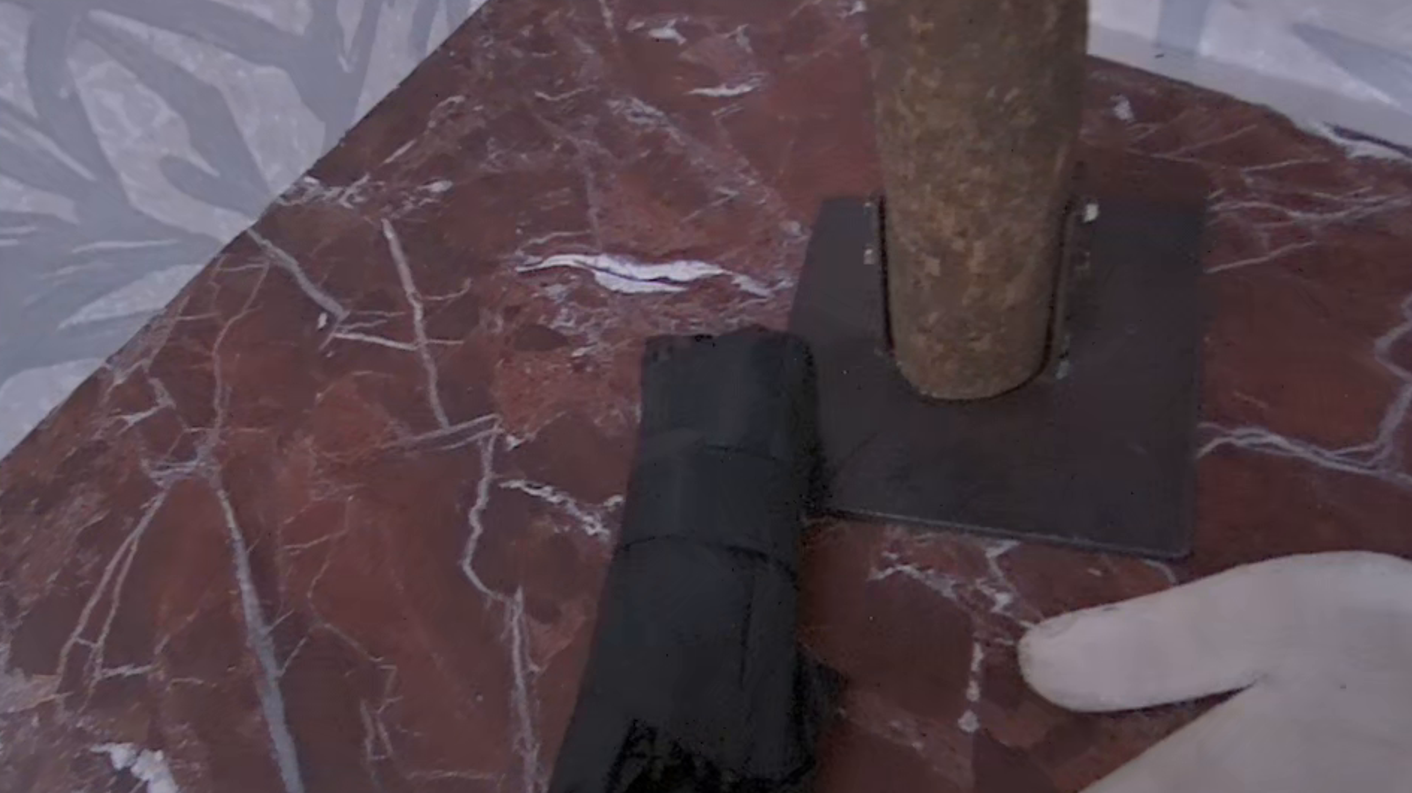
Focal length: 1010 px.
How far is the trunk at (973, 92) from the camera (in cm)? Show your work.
Real size: about 5.3 cm
Opposite edges: (873, 92), (1084, 92)
Size in the image = 1084 - 873 = 211 px
Depth = focal length * real size / size in the image = 1010 * 5.3 / 211 = 25.4 cm
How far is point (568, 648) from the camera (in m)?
0.367
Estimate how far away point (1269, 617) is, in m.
0.294
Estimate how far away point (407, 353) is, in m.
0.469
